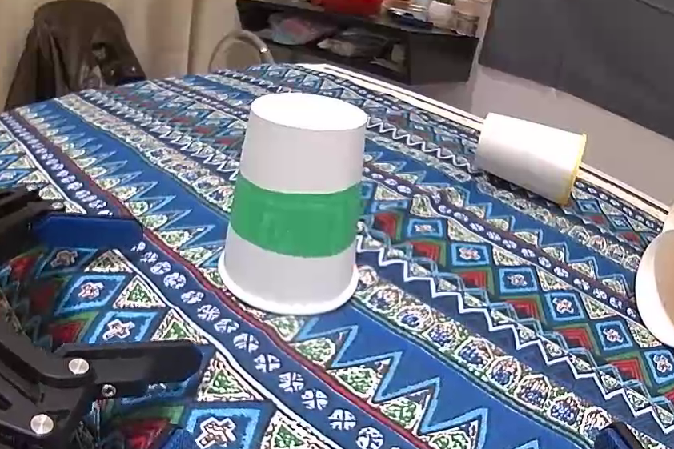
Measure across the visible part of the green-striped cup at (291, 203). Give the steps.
Actual size ~ 5.8 cm
Edge pixels: (234, 199), (360, 208)
Size in pixels = sqrt((360 - 234)**2 + (208 - 199)**2) = 126 px
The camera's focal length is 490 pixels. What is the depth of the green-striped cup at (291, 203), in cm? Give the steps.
Distance from the camera = focal length * actual size / size in pixels = 490 * 5.8 / 126 = 22.6 cm
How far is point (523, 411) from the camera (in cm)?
21.2
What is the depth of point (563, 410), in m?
0.216
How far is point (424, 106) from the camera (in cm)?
63.5
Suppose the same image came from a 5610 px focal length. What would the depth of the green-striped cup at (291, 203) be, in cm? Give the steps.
Distance from the camera = focal length * actual size / size in pixels = 5610 * 5.8 / 126 = 258.2 cm
